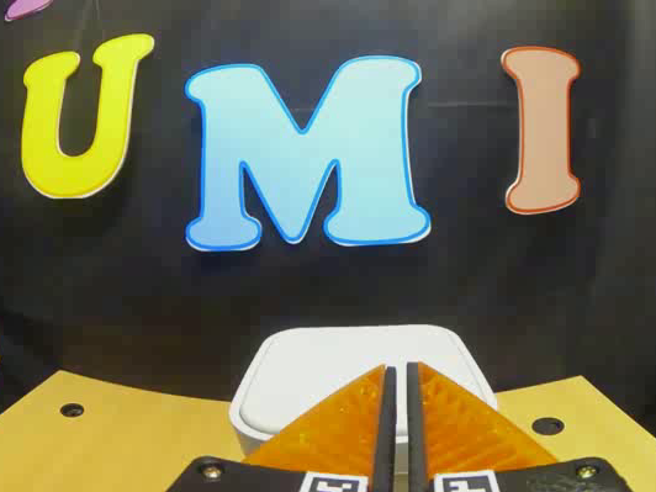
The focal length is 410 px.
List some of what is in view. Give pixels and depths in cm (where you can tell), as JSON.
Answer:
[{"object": "bin", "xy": [299, 371], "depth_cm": 34.2}, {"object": "table", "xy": [102, 459]}]

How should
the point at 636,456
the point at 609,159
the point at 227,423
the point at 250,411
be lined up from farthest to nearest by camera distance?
the point at 227,423 > the point at 609,159 > the point at 636,456 > the point at 250,411

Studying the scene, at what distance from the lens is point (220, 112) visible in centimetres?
52.5

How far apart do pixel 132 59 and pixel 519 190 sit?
672 millimetres

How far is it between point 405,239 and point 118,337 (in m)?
0.56

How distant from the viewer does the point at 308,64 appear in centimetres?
51.0

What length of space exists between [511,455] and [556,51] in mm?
651

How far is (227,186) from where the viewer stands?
0.54 meters

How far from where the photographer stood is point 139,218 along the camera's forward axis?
579mm

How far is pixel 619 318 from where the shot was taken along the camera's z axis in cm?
58.4

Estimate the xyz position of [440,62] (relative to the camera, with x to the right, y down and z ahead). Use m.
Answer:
(0.157, -0.302, 0.497)

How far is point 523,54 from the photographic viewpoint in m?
0.48

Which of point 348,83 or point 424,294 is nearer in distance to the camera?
point 348,83

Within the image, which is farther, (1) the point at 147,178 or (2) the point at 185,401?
(2) the point at 185,401

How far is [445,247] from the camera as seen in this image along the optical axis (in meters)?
0.57

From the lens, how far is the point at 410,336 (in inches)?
15.47

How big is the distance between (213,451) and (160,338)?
236 millimetres

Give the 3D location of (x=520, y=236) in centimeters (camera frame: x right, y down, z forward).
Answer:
(30.4, -1.2, 57.2)
